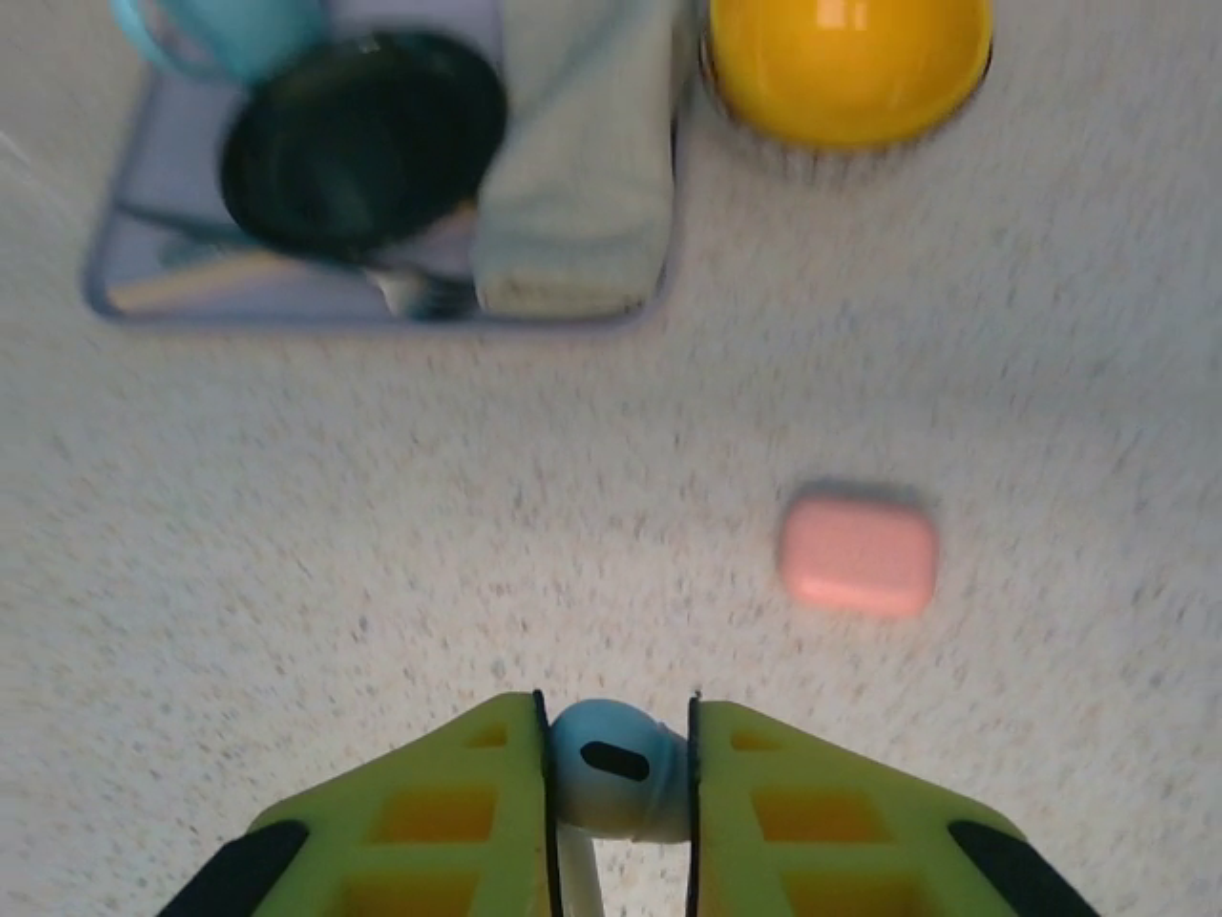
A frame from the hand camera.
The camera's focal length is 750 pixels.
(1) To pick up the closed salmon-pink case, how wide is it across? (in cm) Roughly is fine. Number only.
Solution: 6
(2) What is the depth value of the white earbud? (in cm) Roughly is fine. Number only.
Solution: 8
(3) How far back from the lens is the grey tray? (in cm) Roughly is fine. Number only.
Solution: 38
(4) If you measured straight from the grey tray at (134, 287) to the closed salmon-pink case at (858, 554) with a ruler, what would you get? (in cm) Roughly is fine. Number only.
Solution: 38
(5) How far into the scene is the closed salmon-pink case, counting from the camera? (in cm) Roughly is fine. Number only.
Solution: 29
